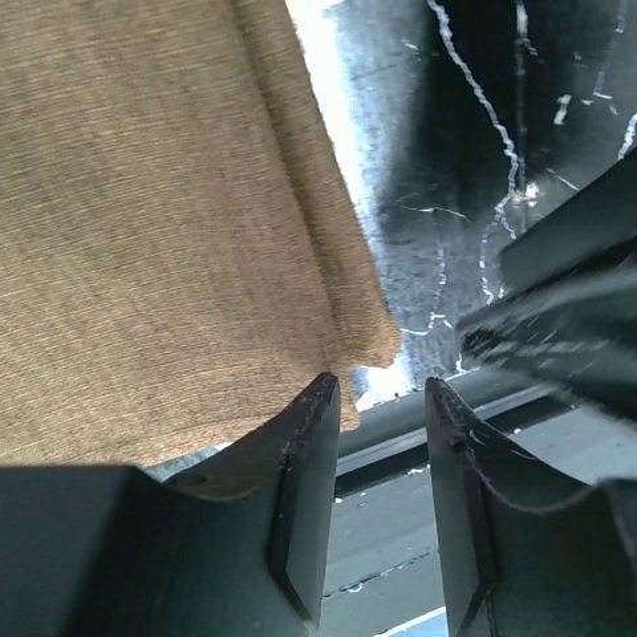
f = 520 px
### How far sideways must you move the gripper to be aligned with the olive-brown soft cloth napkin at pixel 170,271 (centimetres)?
Left by 6.1 centimetres.

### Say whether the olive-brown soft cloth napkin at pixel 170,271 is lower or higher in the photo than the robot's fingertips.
Higher.

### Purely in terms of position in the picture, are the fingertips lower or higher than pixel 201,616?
Higher.

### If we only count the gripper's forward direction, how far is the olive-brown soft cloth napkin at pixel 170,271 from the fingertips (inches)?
Around 0.9 inches.

